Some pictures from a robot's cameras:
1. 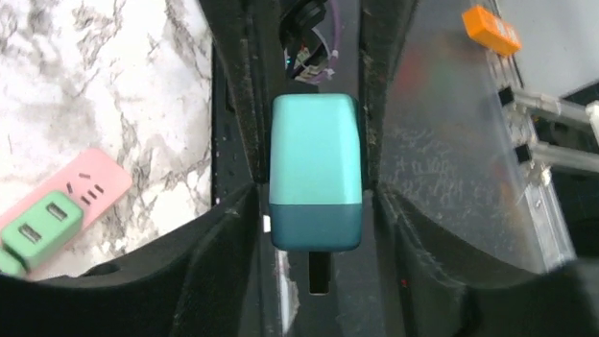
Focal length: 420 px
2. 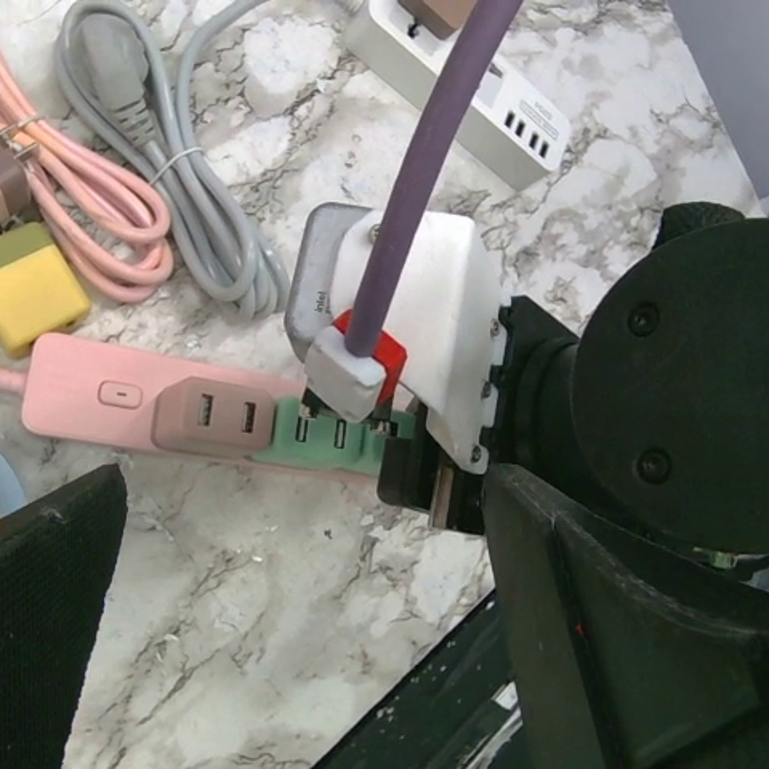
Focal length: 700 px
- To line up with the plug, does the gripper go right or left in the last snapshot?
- Left.
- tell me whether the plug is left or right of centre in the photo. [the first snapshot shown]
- Left.
